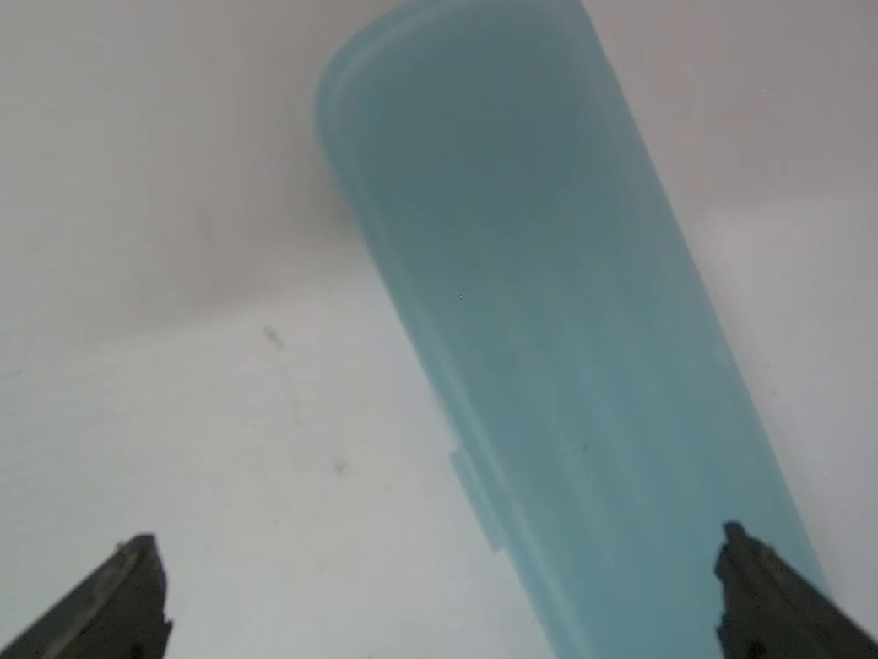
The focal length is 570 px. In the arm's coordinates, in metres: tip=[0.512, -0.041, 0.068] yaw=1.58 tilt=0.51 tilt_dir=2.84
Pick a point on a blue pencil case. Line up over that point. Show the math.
Blue pencil case: pixel (539, 313)
Going straight down, the gripper lands at: (410, 455)
Offset right in the image ≈ 0.035 m
Offset up in the image ≈ 0.035 m
Image right, in the arm's axes = (cos(yaw), sin(yaw)) = (cos(1.58), sin(1.58)) = (-0.009, 1.000)
Image up, in the arm's axes = (-sin(yaw), cos(yaw)) = (-1.000, -0.009)
Move = offset right × image right + offset up × image up = 0.035 × (-0.009, 1.000) + 0.035 × (-1.000, -0.009) = (-0.035, 0.035) m
Goal = tip + move = (0.512, -0.041) + (-0.035, 0.035) = (0.477, -0.006) m
Length of the move = √((-0.035)² + 0.035²) = 0.049 m
Already lined up (within 0.02 m)? 0.049 ≥ 0.02, so no
